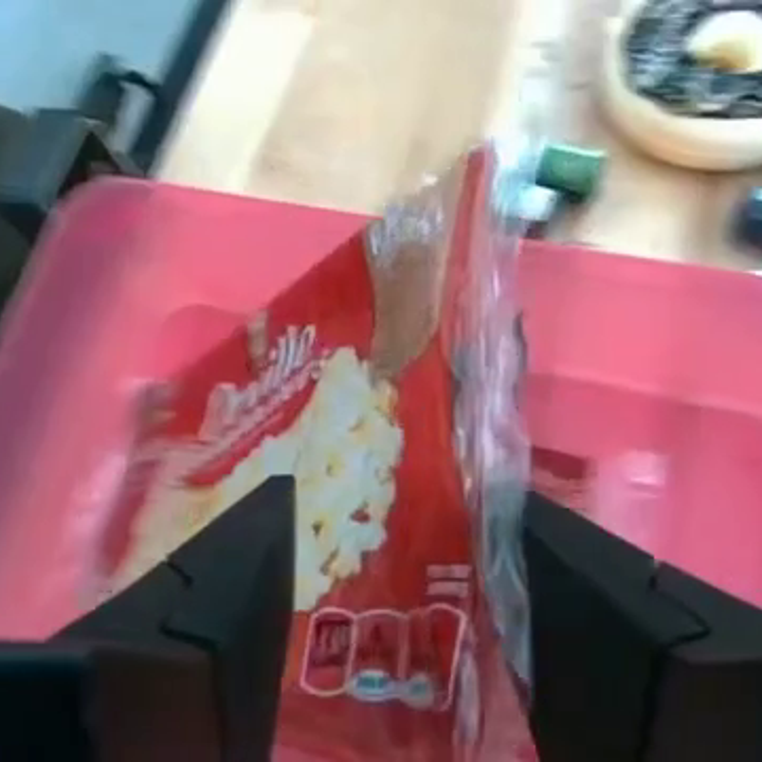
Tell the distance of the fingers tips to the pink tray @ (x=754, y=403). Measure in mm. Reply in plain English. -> The distance separating the pink tray from the fingertips is 179 millimetres.
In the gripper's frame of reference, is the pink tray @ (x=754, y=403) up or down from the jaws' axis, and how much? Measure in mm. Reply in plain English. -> The up/down move of the end effector in its own frame that lines it up with the pink tray @ (x=754, y=403) is 30 millimetres down.
